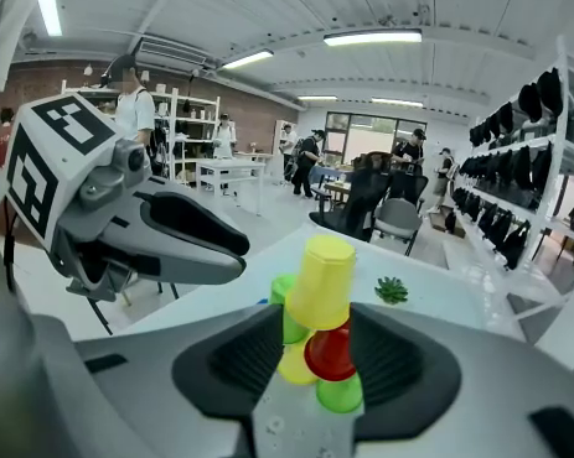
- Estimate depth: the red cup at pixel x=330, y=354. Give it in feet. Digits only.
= 0.6
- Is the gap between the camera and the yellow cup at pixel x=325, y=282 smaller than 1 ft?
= yes
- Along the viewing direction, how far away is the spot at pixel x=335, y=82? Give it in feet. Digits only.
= 11.7
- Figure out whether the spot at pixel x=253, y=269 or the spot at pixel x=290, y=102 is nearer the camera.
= spot at pixel x=253, y=269
